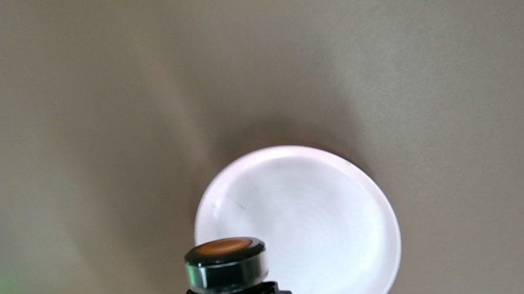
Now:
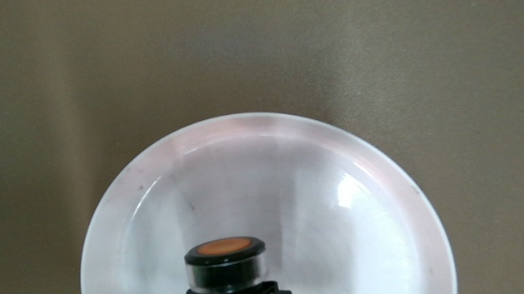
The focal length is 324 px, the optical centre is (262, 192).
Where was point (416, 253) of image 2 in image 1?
[365, 195]
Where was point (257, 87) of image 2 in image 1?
[252, 135]
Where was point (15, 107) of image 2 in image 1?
[142, 185]
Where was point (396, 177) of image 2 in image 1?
[336, 159]
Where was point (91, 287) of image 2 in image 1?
hidden
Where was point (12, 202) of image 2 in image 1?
[154, 233]
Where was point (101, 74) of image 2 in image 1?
[176, 156]
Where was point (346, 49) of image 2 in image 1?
[290, 101]
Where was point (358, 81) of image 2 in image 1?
[302, 114]
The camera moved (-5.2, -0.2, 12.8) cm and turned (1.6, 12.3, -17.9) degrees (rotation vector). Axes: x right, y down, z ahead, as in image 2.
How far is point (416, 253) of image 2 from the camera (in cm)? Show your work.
Same point in image 1: (365, 195)
Lens distortion: small
With the camera's turn undone = (365, 195) rotated by (-1.6, -12.3, 17.9) degrees = (286, 223)
Disparity in x = 286 − 416 = -130 px
Pixels from centre = 286 − 262 = 24 px
Depth = (focal length × move right − pixels from centre × move ahead) / disparity = (324 × (-5.2) − 24 × 12.8) / (-130) = (-1684.8 − 307.2) / (-130) = -1992 / (-130) = 15.3 cm
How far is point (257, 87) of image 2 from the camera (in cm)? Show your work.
Same point in image 1: (252, 135)
Lens distortion: small
With the camera's turn undone = (252, 135) rotated by (-1.6, -12.3, 17.9) degrees = (199, 132)
Disparity in x = 199 − 257 = -58 px
Pixels from centre = 199 − 262 = -63 px
Depth = (focal length × move right − pixels from centre × move ahead) / disparity = (324 × (-5.2) − (-63) × 12.8) / (-58) = (-1684.8 − (-806.4)) / (-58) = -878.4 / (-58) = 15.1 cm
